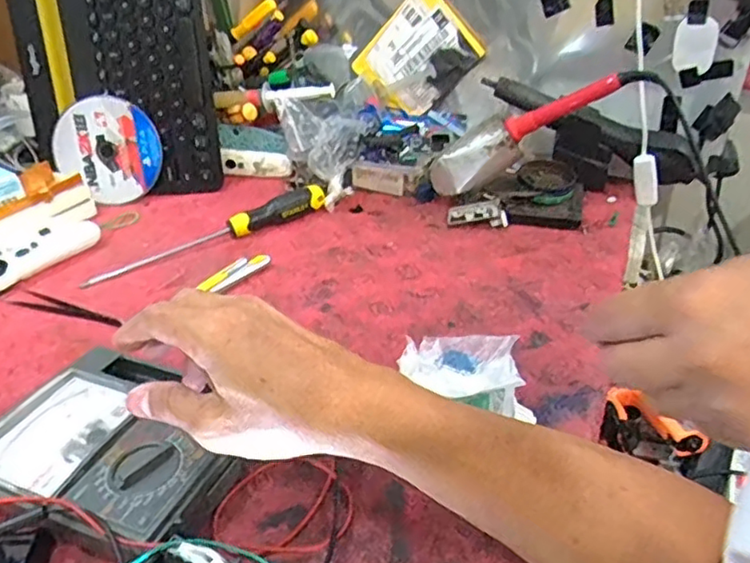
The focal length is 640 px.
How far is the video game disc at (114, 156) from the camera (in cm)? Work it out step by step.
Edges: (51, 150), (163, 150)
Actual size parallel to the image plane ≈ 12.2 cm
Size in the image = 163 − 51 = 112 px
Depth = focal length × actual size ÷ size in the image = 640 × 12.2 ÷ 112 = 69.7 cm
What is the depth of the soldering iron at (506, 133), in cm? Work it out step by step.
Edges: (432, 186), (648, 72)
Actual size parallel to the image plane ≈ 24.3 cm
Size in the image = √((648 − 432)² + (186 − 72)²) = 244 px
Depth = focal length × actual size ÷ size in the image = 640 × 24.3 ÷ 244 = 63.7 cm
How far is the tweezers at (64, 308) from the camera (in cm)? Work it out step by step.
Edges: (6, 299), (122, 324)
Actual size parallel to the image plane ≈ 10.2 cm
Size in the image = √((122 − 6)² + (324 − 299)²) = 119 px
Depth = focal length × actual size ÷ size in the image = 640 × 10.2 ÷ 119 = 54.9 cm
